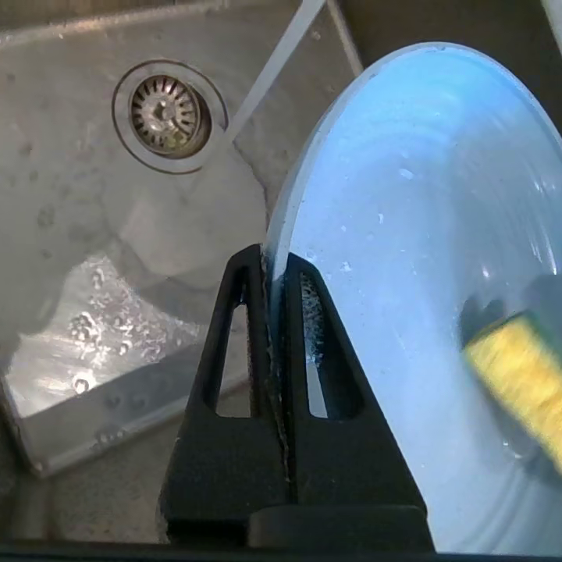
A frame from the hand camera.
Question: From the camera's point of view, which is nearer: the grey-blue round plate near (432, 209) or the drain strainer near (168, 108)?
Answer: the grey-blue round plate

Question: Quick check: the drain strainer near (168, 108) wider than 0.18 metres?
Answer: no

